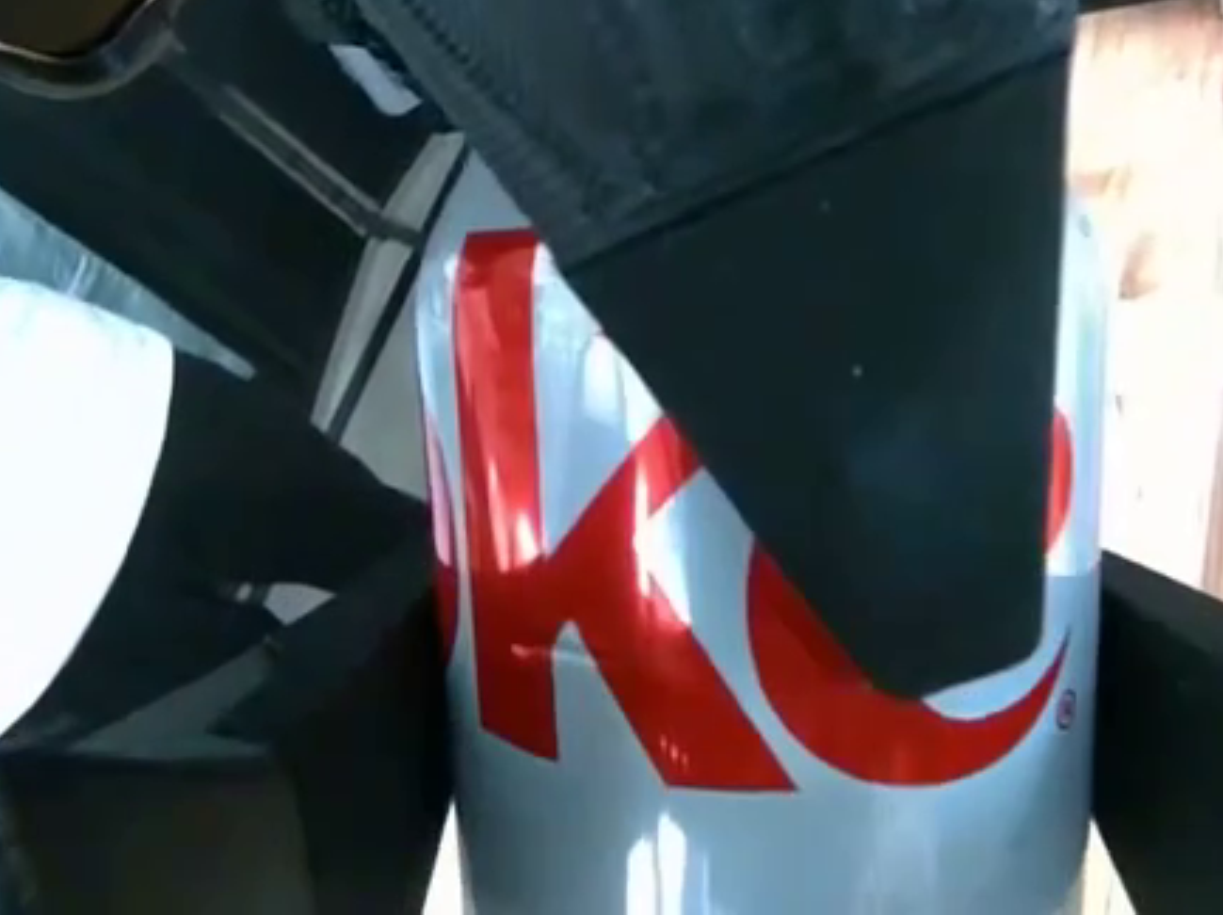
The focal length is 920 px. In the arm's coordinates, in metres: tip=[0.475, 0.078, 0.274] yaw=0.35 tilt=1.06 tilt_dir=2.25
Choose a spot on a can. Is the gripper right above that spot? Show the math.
Can: at (617, 662)
Spot straight below the gripper: (775, 562)
Gap right in the image ≈ 0.002 m
Gap up in the image ≈ -0.023 m
Image right, in the arm's axes = (cos(yaw), sin(yaw)) = (cos(0.35), sin(0.35)) = (0.939, 0.343)
Image up, in the arm's axes = (-sin(yaw), cos(yaw)) = (-0.343, 0.939)
Move = gap right · image right + gap up · image up = 0.002 · (0.939, 0.343) + (-0.023) · (-0.343, 0.939) = (0.010, -0.021) m
New position = tip + move = (0.475, 0.078) + (0.010, -0.021) = (0.485, 0.057) m
Distance to move = √(0.010² + (-0.021)²) = 0.023 m
Lined up (within 0.02 m)? 0.023 ≥ 0.02, so no
